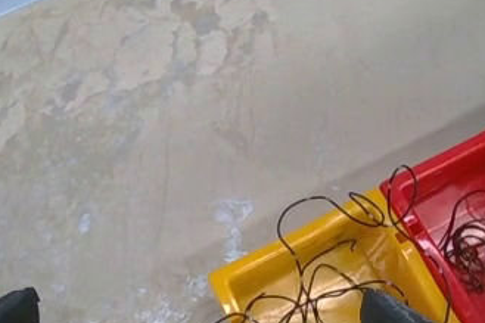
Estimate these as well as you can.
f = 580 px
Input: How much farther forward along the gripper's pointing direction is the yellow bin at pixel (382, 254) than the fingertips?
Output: 5.9 inches.
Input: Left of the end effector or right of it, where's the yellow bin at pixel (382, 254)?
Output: Right.
